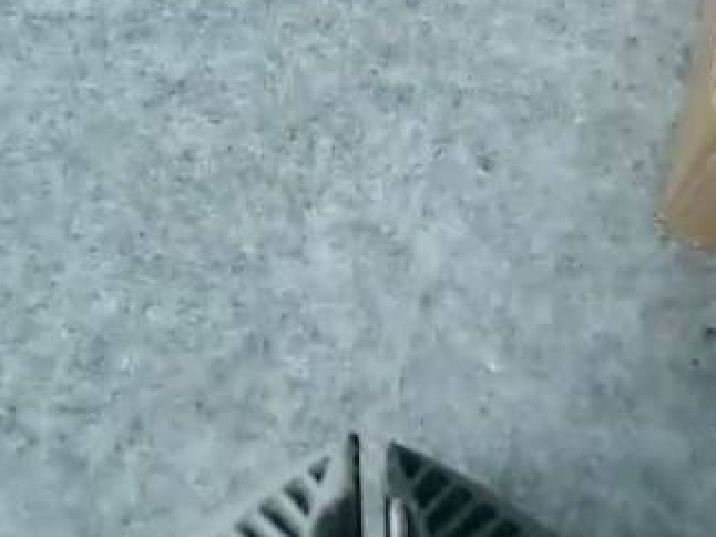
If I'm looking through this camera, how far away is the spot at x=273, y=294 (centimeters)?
I'd estimate 19.3 cm.
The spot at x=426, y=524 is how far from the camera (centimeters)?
11.4 cm or so.
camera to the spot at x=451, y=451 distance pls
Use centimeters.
The depth is 17.8 cm.
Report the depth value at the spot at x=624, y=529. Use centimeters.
The depth is 17.1 cm.
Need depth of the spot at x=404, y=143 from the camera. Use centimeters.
Approximately 21.0 cm.
